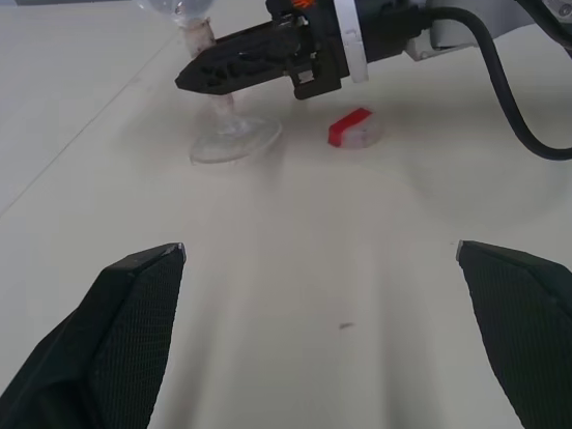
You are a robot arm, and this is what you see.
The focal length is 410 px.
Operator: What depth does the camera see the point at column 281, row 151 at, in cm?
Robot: about 28.1 cm
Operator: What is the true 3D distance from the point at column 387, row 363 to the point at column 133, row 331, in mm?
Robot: about 126 mm
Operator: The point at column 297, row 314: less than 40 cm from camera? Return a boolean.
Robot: true
